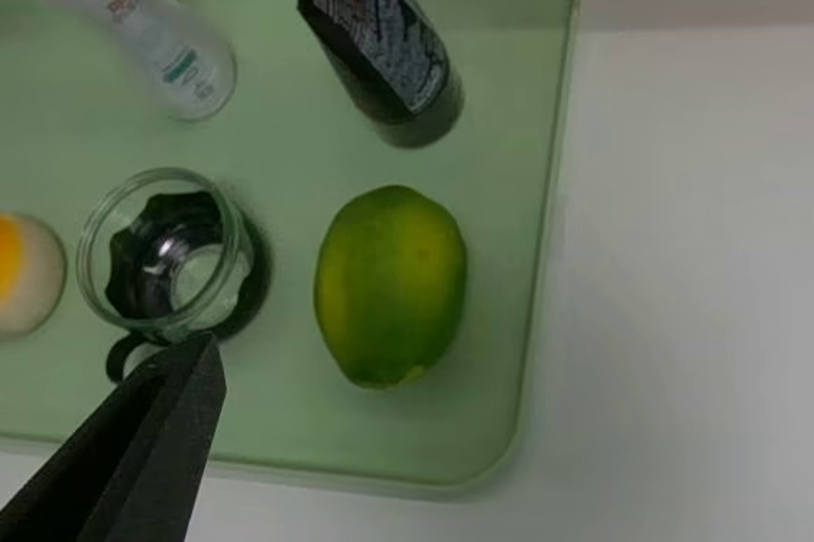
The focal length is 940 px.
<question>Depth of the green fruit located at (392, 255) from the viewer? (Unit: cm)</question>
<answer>About 36.4 centimeters.</answer>
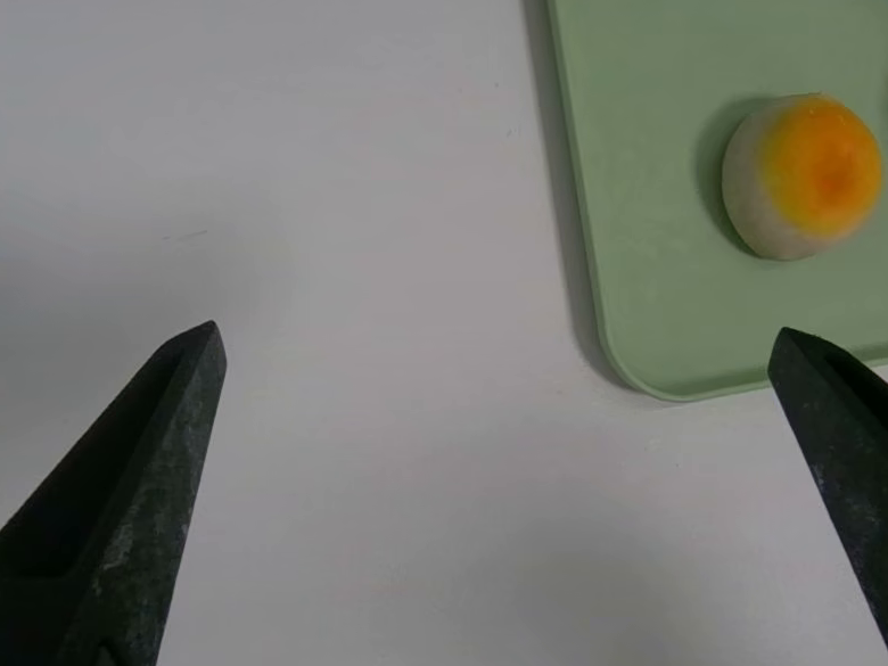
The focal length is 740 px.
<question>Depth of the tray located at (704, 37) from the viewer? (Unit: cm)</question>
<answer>About 30.7 centimeters.</answer>
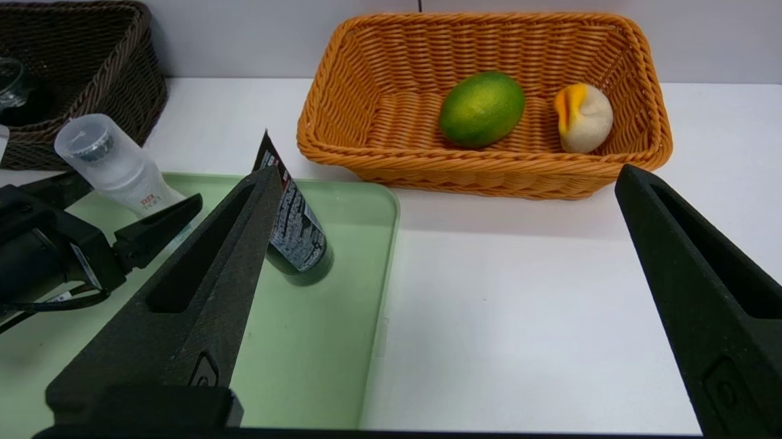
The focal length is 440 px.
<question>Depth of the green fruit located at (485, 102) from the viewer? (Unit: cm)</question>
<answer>About 39.1 centimeters.</answer>
